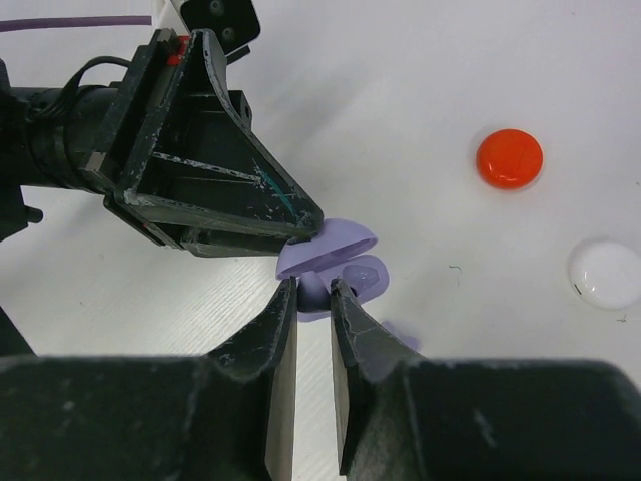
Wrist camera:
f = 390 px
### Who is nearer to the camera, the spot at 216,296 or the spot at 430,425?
It's the spot at 430,425.

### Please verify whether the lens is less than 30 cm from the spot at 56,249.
no

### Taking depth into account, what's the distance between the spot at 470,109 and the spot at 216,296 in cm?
roughly 26.8 cm

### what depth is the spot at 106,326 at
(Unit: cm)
I'd say 33.8 cm.

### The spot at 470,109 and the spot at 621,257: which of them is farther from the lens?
The spot at 470,109 is more distant.

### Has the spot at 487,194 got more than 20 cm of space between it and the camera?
yes

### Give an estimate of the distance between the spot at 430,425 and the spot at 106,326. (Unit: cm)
That's roughly 36.7 cm.

